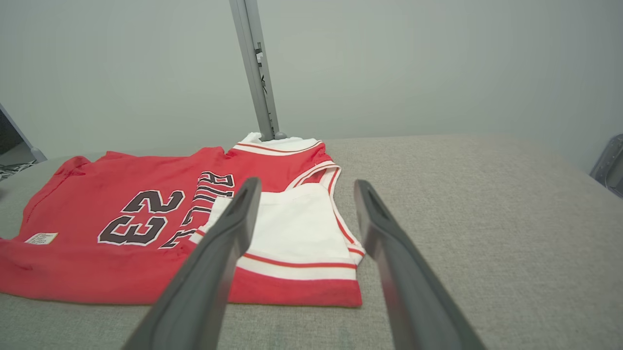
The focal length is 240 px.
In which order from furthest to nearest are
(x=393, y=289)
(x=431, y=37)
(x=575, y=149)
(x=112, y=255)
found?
(x=575, y=149)
(x=431, y=37)
(x=112, y=255)
(x=393, y=289)

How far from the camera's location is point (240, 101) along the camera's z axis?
71.0cm

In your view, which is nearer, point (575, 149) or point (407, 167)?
point (407, 167)

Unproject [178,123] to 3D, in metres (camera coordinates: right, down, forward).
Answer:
(-0.431, -0.157, 0.777)

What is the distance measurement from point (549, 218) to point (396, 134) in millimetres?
508

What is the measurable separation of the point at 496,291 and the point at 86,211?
453 millimetres

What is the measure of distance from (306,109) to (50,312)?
63.5 cm

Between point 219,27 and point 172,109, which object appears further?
point 172,109

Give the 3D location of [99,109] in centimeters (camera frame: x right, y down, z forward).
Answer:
(-71.0, -21.0, 77.7)

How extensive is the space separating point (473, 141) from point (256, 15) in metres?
0.556

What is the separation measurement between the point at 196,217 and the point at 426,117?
646mm

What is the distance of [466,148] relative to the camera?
0.365m

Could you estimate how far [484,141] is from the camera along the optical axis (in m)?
0.379

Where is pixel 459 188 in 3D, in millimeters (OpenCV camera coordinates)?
(177, 21, 280)

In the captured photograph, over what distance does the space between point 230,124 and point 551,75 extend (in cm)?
88.4

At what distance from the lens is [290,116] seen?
2.369 feet

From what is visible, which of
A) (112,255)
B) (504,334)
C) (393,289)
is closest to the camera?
(393,289)

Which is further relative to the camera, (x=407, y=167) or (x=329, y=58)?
(x=329, y=58)

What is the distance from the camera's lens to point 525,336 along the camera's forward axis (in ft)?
0.503

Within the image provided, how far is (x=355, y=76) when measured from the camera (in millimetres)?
631

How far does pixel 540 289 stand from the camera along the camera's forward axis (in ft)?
0.577

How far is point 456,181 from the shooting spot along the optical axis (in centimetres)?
29.1

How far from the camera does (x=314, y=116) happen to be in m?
0.712
